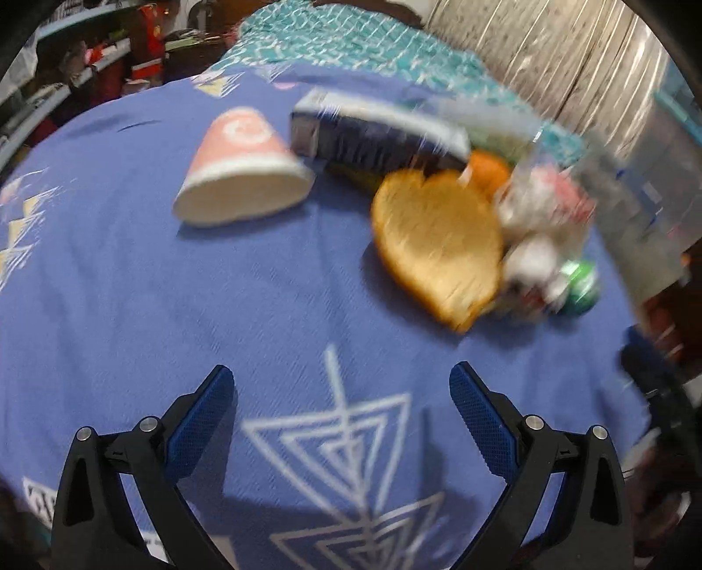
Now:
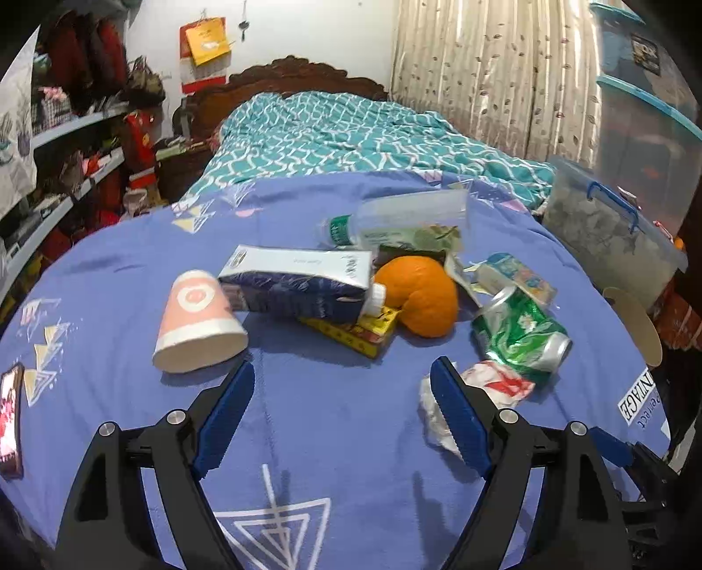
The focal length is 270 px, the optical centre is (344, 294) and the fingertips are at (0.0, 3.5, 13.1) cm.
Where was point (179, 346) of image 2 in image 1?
[223, 182]
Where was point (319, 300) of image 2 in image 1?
[412, 161]
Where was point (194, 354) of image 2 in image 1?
[236, 198]
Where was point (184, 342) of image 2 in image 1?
[233, 176]
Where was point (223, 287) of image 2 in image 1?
[294, 124]
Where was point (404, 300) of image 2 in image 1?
[481, 192]
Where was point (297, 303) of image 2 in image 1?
[384, 158]
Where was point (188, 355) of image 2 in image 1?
[227, 198]
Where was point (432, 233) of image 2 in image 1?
[504, 142]
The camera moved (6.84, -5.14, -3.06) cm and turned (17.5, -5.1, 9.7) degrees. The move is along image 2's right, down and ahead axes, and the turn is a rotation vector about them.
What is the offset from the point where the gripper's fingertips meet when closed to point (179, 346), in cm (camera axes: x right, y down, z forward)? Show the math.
In image 1: (223, 182)
Lens distortion: too large to triangulate
Depth by eye ≈ 18.4 cm
Right of the camera ≈ -13.2 cm
Down from the camera ≈ 4.2 cm
From the fingertips = (right, down, depth) − fingertips = (-13.2, 4.2, 18.4) − (0.0, 3.5, 13.1) = (-13.2, 0.7, 5.3) cm
Between the fingers? no
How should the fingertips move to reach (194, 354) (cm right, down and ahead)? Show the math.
In image 1: (236, 198)
Lens distortion: too large to triangulate
Depth by eye ≈ 19.6 cm
Right of the camera ≈ -12.5 cm
Down from the camera ≈ 4.9 cm
From the fingertips = (right, down, depth) − fingertips = (-12.5, 4.9, 19.6) − (0.0, 3.5, 13.1) = (-12.5, 1.4, 6.5) cm
Between the fingers? no
